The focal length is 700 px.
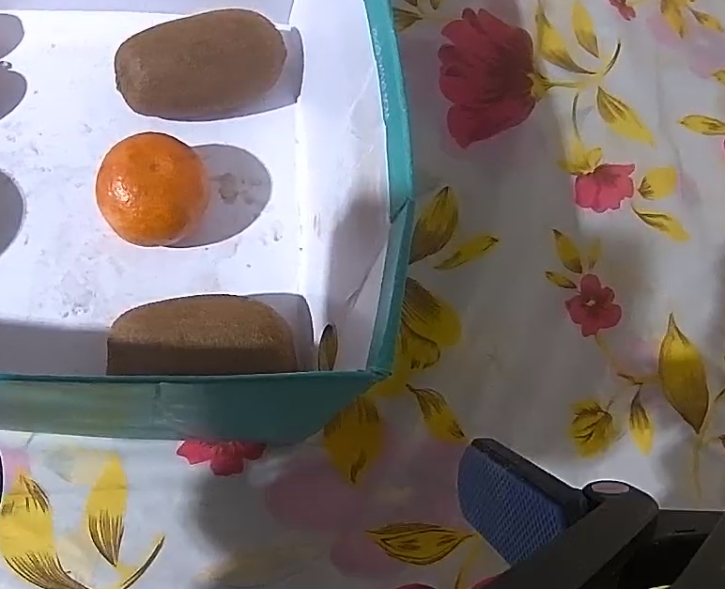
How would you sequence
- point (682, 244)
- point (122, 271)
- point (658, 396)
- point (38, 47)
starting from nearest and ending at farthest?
point (122, 271) < point (38, 47) < point (658, 396) < point (682, 244)

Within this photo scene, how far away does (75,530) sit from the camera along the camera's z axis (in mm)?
233

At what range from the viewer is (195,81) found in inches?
10.80

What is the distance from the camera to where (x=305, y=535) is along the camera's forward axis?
25.5 cm

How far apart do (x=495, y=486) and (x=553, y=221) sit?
233 millimetres

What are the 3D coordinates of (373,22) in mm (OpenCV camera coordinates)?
(6, -87, 215)

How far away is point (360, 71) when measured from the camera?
0.227m

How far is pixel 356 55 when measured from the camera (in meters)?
0.230

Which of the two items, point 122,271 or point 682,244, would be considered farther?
point 682,244

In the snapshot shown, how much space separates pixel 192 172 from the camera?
25.8 centimetres

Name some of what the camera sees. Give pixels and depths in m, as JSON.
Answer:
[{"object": "kiwi", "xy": [201, 61], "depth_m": 0.273}]

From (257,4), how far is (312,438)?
0.202m

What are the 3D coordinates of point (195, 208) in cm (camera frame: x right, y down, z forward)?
(-6.3, -3.3, 26.1)

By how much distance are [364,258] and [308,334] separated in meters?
0.062

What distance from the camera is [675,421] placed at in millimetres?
315

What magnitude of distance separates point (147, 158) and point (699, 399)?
28.2cm

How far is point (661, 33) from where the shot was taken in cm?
40.3
